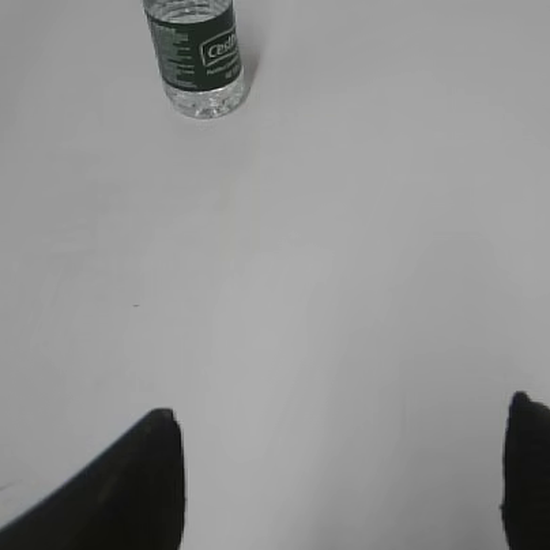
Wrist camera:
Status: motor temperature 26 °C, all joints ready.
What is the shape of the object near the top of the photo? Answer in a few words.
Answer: Roughly cylindrical
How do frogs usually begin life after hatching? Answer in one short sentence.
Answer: Most frogs begin life as tadpoles living in water.
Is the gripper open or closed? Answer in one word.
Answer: Open
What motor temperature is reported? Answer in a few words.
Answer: 26 °C
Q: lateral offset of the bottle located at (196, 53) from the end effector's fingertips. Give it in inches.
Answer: 3.7 in to the left
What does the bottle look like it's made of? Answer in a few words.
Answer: Clear plastic
